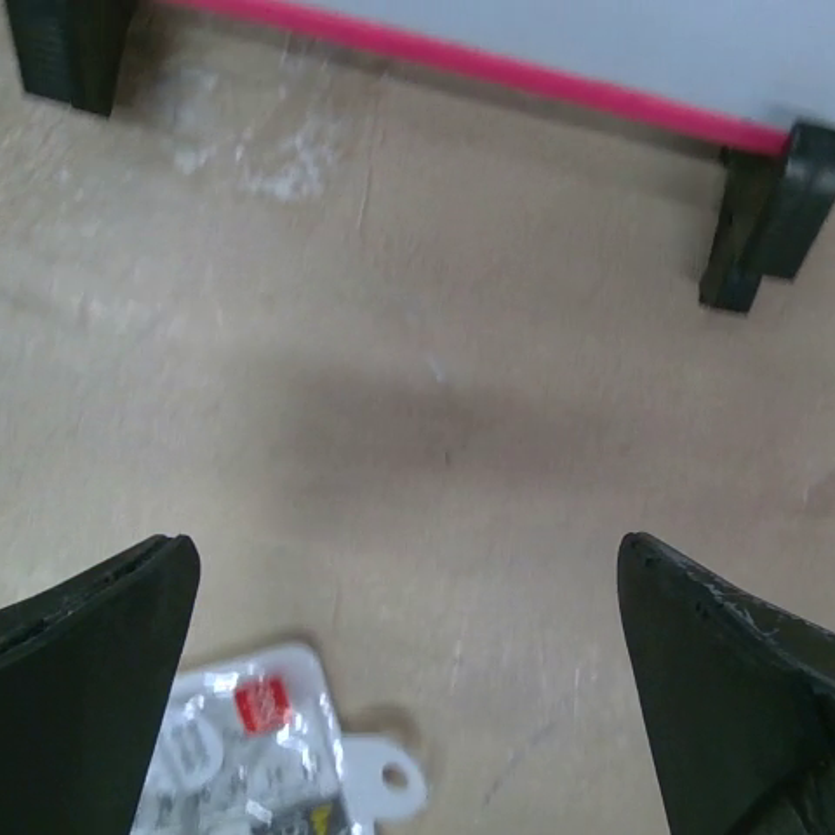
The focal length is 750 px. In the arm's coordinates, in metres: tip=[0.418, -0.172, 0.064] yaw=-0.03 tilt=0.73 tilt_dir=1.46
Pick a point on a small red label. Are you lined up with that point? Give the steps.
Small red label: pixel (260, 696)
Going straight down, the gripper lands at: (399, 502)
Error right in the image ~ -0.035 m
Error up in the image ~ -0.051 m
Image right, in the arm's axes = (cos(yaw), sin(yaw)) = (cos(-0.03), sin(-0.03)) = (1.000, -0.030)
Image up, in the arm's axes = (-sin(yaw), cos(yaw)) = (0.030, 1.000)
Move = error right * image right + error up * image up = -0.035 * (1.000, -0.030) + (-0.051) * (0.030, 1.000) = (-0.037, -0.050) m
New position = tip + move = (0.418, -0.172) + (-0.037, -0.050) = (0.381, -0.222) m
Length of the move = sqrt((-0.037)**2 + (-0.050)**2) = 0.062 m
Lined up (within 0.02 m)? 0.062 >= 0.02, so no
